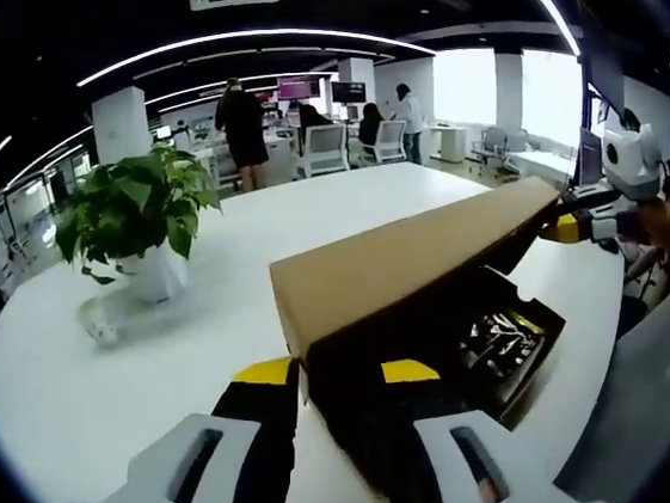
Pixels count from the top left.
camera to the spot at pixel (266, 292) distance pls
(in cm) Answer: 45.7 cm
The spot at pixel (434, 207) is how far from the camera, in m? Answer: 0.743 m
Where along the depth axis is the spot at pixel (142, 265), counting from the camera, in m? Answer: 0.371 m
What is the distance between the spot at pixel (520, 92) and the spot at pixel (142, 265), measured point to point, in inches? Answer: 222.3 in
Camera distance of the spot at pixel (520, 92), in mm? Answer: 3107 mm
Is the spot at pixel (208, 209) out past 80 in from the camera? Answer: no
